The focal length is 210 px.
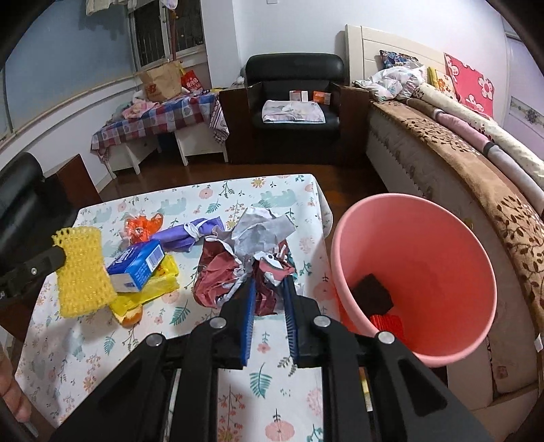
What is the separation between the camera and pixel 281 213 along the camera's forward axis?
289mm

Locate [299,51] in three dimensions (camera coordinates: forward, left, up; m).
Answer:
(1.272, -0.249, 1.514)

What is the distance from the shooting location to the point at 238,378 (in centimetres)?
14.6

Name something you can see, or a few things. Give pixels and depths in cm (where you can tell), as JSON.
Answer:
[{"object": "orange bag", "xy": [143, 228], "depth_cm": 24.5}, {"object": "purple wrapper", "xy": [184, 238], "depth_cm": 24.6}, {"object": "yellow bag", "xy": [153, 289], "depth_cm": 19.8}, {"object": "black armchair", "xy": [294, 69], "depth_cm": 125.8}, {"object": "checked-cloth table", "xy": [153, 119], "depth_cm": 116.6}, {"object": "bed", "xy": [476, 177]}]

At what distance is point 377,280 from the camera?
1.135 ft

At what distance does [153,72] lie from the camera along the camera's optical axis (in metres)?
1.104

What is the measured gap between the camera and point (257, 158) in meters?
1.342

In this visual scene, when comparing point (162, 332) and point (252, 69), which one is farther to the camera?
point (252, 69)

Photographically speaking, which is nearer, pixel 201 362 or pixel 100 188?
pixel 201 362

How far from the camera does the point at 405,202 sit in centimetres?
24.5

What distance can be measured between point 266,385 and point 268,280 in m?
0.103

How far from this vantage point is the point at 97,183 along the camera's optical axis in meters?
1.420

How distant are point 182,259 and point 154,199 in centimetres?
15.8

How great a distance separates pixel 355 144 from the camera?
1165 mm

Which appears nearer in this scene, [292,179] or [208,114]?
[292,179]

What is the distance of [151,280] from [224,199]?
171 mm

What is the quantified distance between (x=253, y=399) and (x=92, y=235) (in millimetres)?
199

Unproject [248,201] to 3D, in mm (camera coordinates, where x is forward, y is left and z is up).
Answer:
(312, 33, 45)
